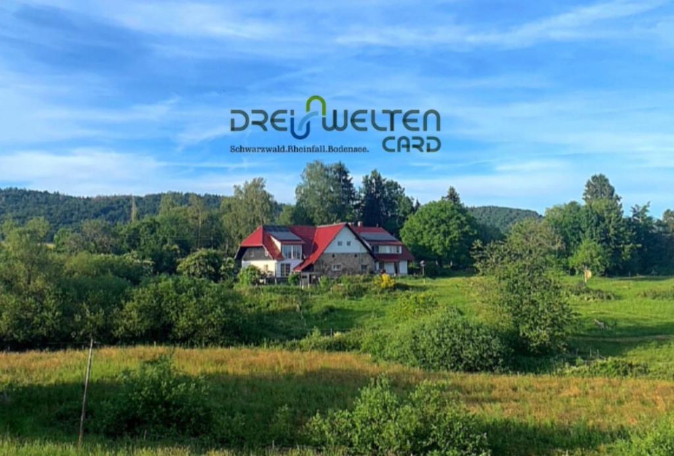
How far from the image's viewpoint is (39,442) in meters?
9.47

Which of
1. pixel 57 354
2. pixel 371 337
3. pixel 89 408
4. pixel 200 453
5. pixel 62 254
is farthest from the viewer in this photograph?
pixel 62 254

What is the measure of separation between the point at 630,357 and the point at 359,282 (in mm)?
21008

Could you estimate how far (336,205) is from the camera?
3066 inches

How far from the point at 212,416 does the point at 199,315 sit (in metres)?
15.0

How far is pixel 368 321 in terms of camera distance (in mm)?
31266

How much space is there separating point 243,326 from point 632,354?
62.9 ft

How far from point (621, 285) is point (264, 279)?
3316 centimetres

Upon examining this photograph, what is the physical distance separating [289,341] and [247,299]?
25.8ft

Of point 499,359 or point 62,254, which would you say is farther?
point 62,254

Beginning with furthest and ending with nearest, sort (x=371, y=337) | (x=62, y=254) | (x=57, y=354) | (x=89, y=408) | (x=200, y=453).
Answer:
(x=62, y=254) → (x=371, y=337) → (x=57, y=354) → (x=89, y=408) → (x=200, y=453)

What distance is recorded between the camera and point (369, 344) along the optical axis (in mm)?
25578

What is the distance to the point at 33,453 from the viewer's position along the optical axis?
816cm

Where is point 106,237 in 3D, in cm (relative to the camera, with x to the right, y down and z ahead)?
(-2638, 113, 6172)

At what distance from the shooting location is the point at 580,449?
11.7m

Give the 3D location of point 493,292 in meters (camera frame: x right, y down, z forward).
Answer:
(7.94, 3.26, 27.30)

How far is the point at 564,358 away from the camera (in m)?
24.7

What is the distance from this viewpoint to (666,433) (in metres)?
9.97

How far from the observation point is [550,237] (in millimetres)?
68312

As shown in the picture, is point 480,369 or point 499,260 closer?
point 480,369

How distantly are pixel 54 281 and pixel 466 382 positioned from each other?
2111 cm

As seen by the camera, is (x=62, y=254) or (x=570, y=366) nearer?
(x=570, y=366)

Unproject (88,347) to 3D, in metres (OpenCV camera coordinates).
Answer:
(-11.50, 5.51, 24.98)
